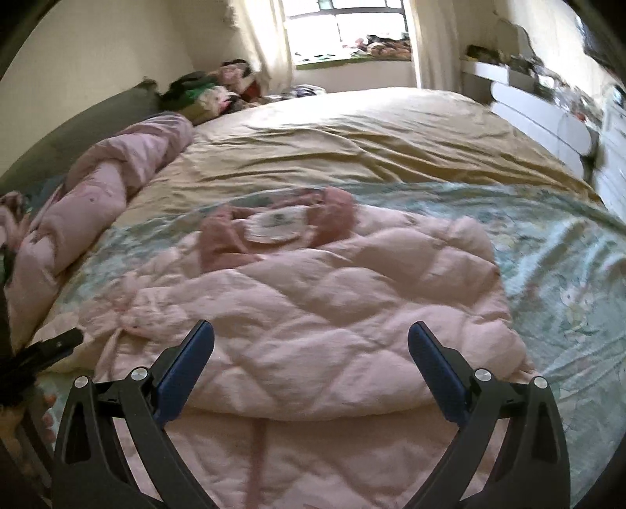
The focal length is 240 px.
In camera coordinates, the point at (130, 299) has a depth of 30 cm.
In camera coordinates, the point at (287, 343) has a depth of 19 cm.
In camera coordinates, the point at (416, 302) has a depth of 20 cm.
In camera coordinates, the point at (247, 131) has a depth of 91 cm.
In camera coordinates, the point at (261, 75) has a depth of 182 cm.
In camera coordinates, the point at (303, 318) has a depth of 21 cm.
